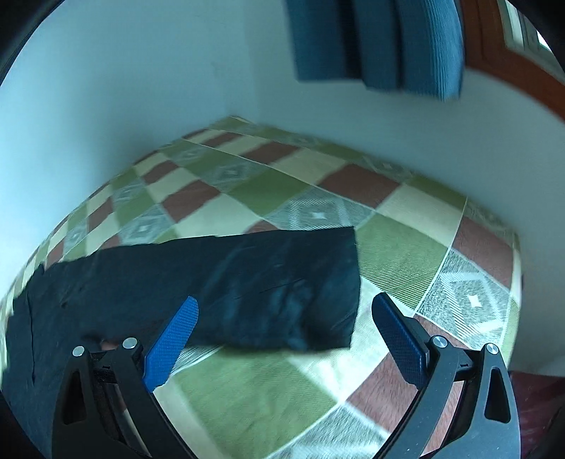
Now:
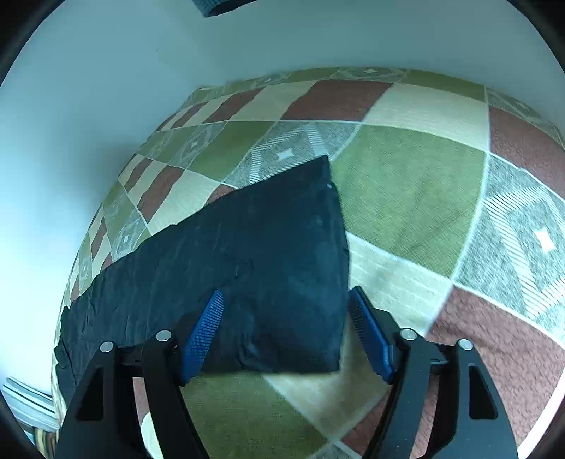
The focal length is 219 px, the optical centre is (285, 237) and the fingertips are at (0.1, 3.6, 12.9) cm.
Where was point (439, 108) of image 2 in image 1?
[429, 213]
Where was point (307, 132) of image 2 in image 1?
[336, 204]
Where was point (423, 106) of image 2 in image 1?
[419, 209]
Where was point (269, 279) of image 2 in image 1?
[316, 288]
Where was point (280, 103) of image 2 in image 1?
[316, 170]
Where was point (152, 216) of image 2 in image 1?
[180, 219]
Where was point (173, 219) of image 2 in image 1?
[210, 231]
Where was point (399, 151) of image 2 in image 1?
[396, 237]
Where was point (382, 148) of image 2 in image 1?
[386, 232]
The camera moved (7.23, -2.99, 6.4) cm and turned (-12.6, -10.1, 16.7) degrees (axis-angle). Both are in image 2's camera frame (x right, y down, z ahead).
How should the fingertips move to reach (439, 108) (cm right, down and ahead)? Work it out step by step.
Match in image 1: (429, 213)
Lens distortion: too large to triangulate
Depth ≈ 13.5 cm
Right of the camera ≈ 13.9 cm
Down from the camera ≈ -11.6 cm
Offset = (right, down, depth) - fingertips = (13.9, -11.6, 13.5) - (0.1, 3.6, 12.9) = (13.8, -15.2, 0.6) cm
Between the fingers? no
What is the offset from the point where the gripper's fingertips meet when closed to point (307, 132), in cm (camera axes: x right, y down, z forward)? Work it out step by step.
Match in image 1: (336, 204)
Lens distortion: small
Corrected for the turn = (336, 204) rotated by (12.6, 10.1, -16.7) degrees = (363, 128)
Disparity in x = 363 - 307 = 56 px
Pixels from centre = 363 - 285 = 78 px
Depth = (focal length × move right - pixels from centre × move ahead) / disparity = (219 × 7.23 - 78 × 6.4) / 56 = (1583.37 - 499.2) / 56 = 1084.17 / 56 = 19.4 cm
Right of the camera ≈ 2.1 cm
Down from the camera ≈ -10.2 cm
Offset = (right, down, depth) - fingertips = (2.1, -10.2, 19.4) - (0.1, 3.6, 12.9) = (2.0, -13.8, 6.5) cm
Between the fingers? no
